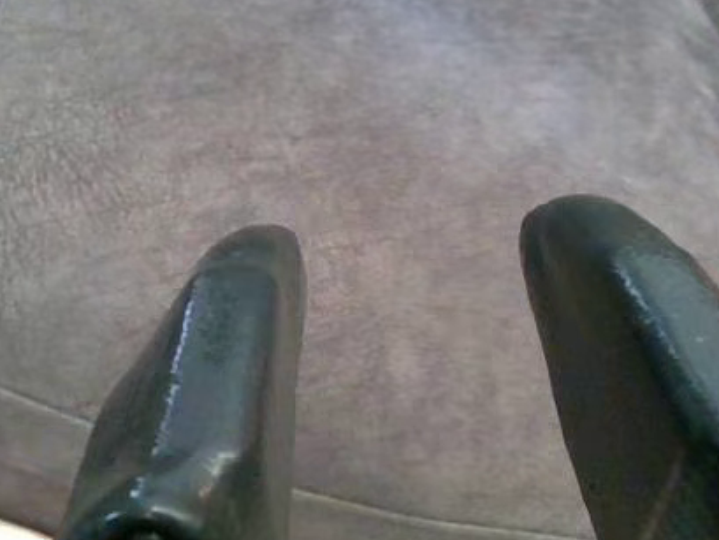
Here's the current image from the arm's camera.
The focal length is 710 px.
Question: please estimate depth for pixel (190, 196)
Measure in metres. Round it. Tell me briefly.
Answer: In camera coordinates, pixel (190, 196) has a depth of 0.27 metres.

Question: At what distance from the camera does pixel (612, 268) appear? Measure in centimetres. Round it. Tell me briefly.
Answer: Seen from the camera, pixel (612, 268) lies at a depth of 7 centimetres.

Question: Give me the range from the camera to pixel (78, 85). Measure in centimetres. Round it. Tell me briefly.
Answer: The camera sees pixel (78, 85) at a depth of 28 centimetres.

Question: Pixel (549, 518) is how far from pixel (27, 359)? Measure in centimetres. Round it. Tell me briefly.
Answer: Measured point to point, pixel (27, 359) and pixel (549, 518) are 20 centimetres apart.

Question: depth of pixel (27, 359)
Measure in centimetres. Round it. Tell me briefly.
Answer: From the lens, pixel (27, 359) is about 25 centimetres away.

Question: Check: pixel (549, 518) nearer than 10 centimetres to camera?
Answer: No

